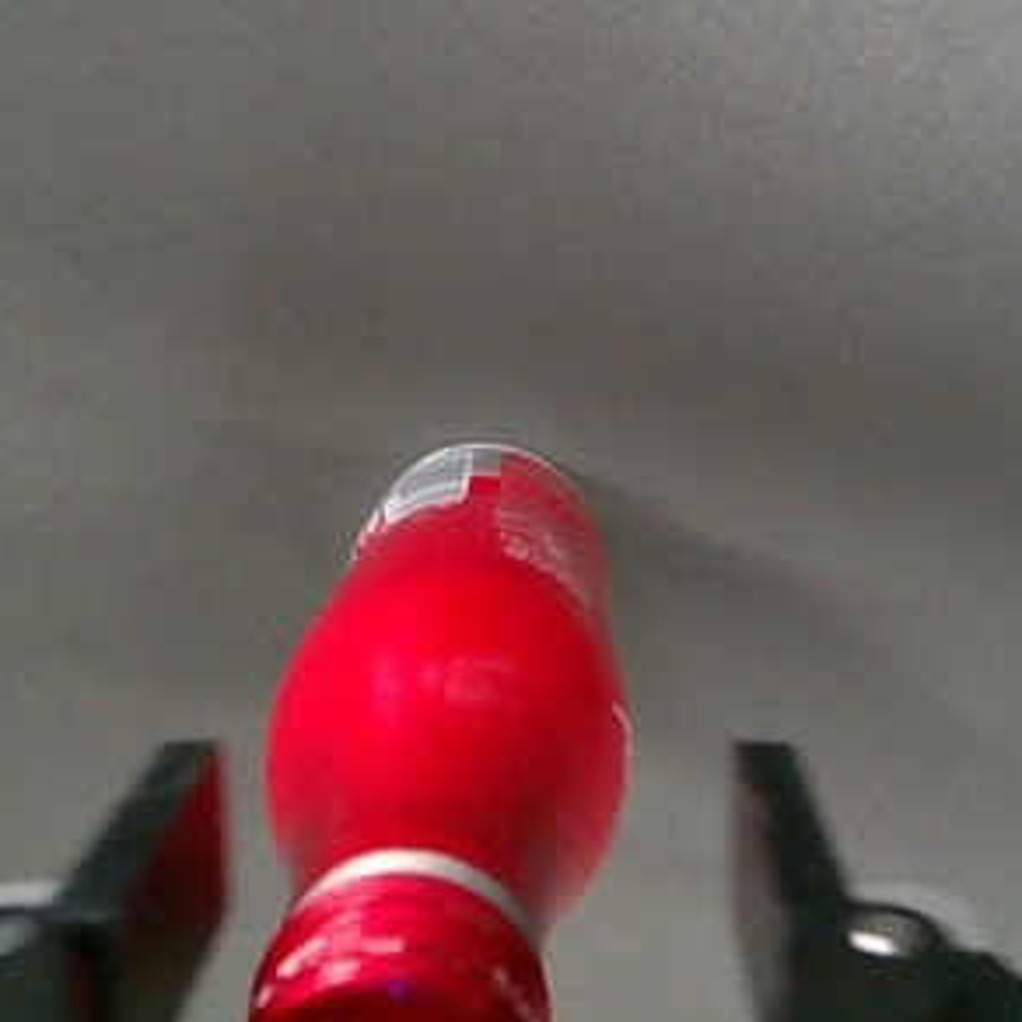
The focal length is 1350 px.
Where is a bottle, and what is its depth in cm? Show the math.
Location: (446, 764)
Opposite edges: (266, 798), (610, 836)
Size in the image = sqrt((610 - 266)^2 + (836 - 798)^2) = 346 px
Physical size: about 4.0 cm
Distance = focal length * physical size / size in the image = 1350 * 4.0 / 346 = 15.6 cm
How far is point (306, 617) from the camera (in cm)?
27.1
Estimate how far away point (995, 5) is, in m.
0.267
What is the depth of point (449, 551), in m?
0.171
